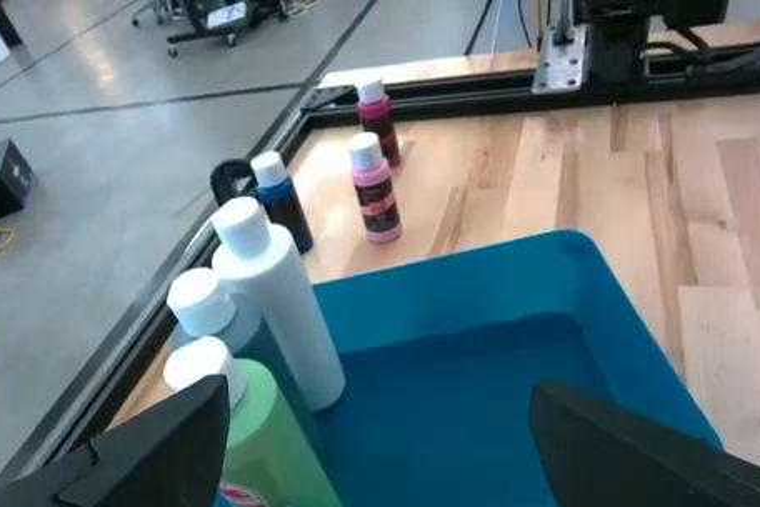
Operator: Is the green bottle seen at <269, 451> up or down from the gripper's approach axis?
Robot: down
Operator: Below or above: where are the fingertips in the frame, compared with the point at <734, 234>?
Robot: below
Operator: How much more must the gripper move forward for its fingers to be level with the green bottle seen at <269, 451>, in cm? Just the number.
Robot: 10.2
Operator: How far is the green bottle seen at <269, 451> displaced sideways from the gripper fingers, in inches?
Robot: left by 1.5
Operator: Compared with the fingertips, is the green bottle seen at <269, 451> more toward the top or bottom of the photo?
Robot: bottom
